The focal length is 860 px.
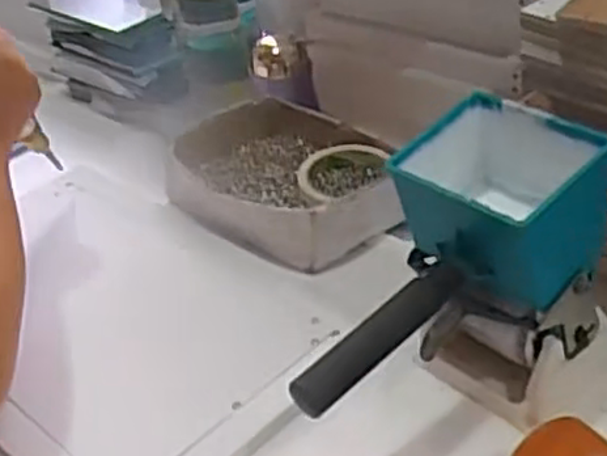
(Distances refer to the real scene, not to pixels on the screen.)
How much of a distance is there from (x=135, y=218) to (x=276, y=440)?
327mm

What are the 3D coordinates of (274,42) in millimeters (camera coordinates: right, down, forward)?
(-32, -201, 935)

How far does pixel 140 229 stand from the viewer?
816 mm

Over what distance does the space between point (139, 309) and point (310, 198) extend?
19.3cm

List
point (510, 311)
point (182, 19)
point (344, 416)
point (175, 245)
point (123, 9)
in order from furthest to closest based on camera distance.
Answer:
point (123, 9), point (182, 19), point (175, 245), point (344, 416), point (510, 311)

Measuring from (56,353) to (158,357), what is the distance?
8.4 cm

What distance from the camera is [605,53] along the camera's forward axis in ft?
1.75

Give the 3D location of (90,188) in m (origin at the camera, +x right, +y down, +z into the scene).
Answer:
(-0.221, -0.042, 0.900)

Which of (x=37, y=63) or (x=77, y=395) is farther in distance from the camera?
(x=37, y=63)

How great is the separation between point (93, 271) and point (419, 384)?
0.32 meters

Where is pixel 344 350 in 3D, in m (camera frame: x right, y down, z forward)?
(0.024, 0.070, 0.493)

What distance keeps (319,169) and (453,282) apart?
323mm

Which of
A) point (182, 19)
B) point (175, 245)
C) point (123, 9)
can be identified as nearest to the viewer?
point (175, 245)

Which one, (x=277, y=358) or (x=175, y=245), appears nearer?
(x=277, y=358)

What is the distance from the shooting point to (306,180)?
81.4 centimetres

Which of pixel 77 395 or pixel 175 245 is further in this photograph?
pixel 175 245

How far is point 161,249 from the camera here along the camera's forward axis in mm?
783

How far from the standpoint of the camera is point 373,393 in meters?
0.61

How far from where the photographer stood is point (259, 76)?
92.8cm

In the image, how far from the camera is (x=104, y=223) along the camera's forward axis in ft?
2.73

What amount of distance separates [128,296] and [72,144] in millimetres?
496

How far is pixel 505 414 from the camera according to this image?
1.897ft

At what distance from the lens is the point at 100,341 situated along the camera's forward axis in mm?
680
